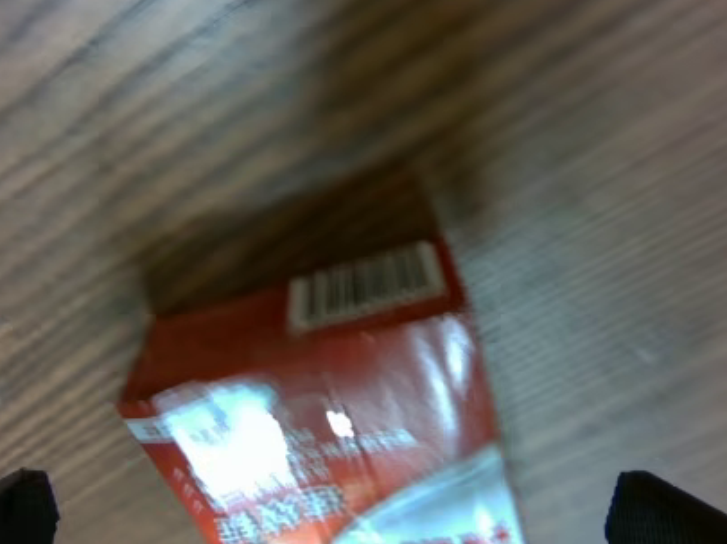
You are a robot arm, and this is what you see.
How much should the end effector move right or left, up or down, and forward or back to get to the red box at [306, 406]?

Left: 0.3 cm, up: 0.9 cm, forward: 1.4 cm.

